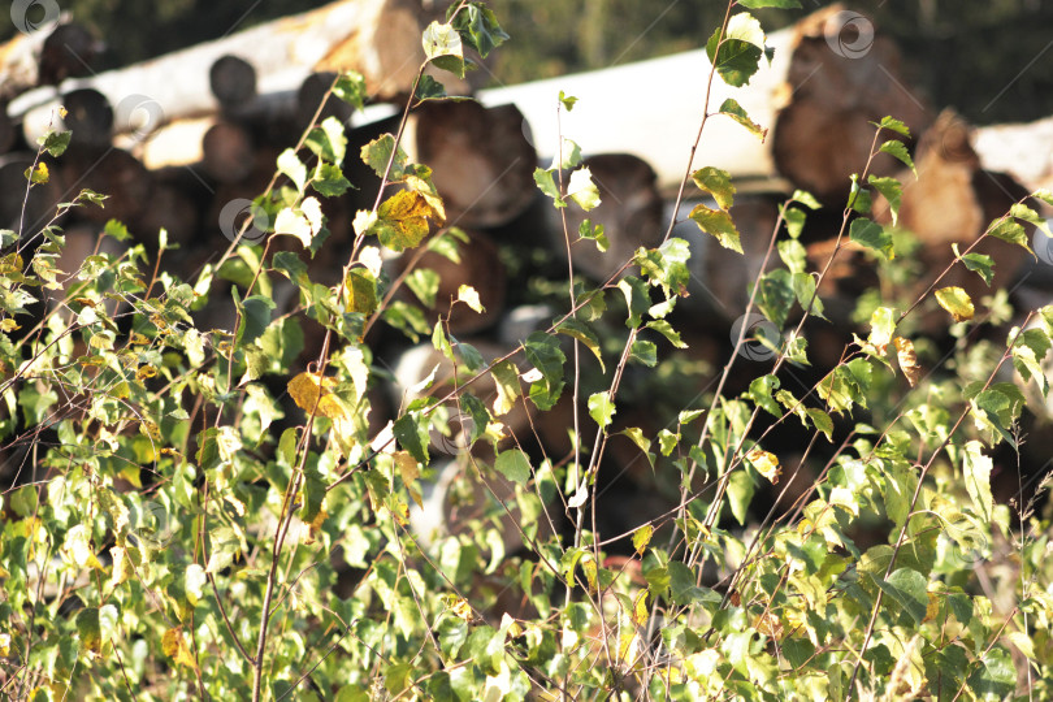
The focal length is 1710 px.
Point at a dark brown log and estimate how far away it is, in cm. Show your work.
Pixel: (956, 209)
Edges: (937, 118), (979, 313)
Apparent span = √((979 − 937)² + (313 − 118)²) = 199 px
True span ≈ 34.5 cm
Depth = focal length × true span ÷ apparent span = 1710 × 34.5 ÷ 199 = 296.5 cm
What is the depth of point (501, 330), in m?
2.592
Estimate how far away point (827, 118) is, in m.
2.817
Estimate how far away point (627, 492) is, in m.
2.780
